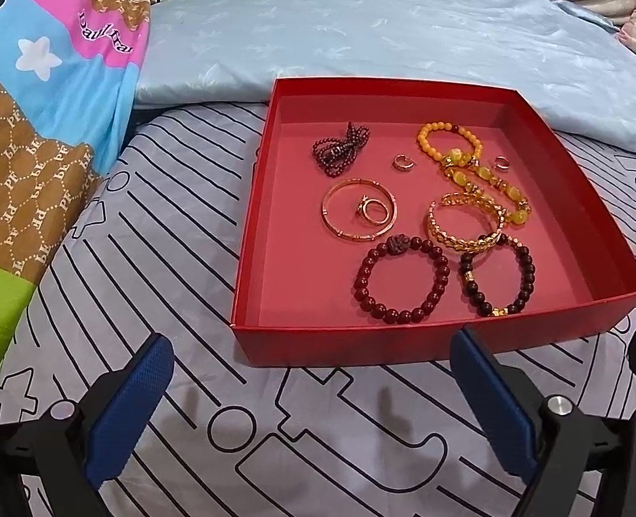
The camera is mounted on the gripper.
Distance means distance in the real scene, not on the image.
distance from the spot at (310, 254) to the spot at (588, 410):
211 millimetres
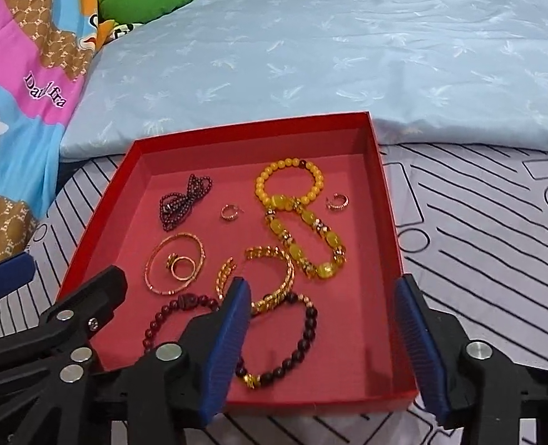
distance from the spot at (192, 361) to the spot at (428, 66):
413 millimetres
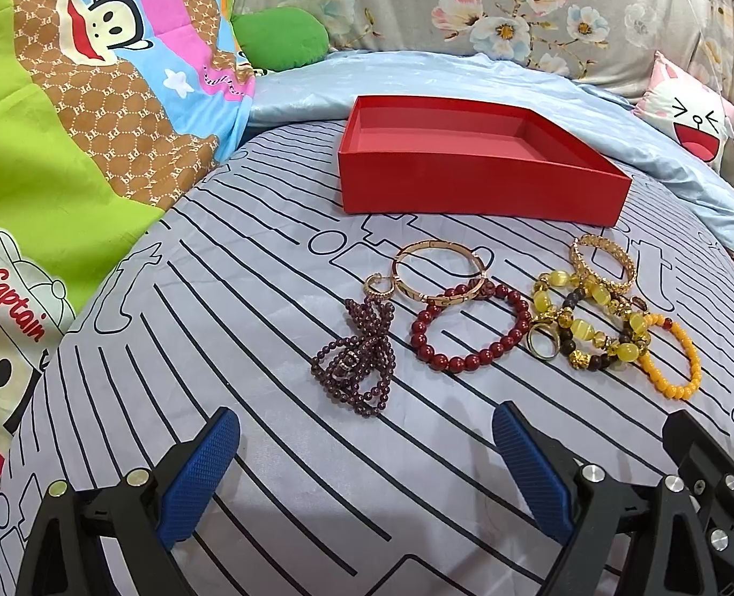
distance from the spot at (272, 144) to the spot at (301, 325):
313 millimetres
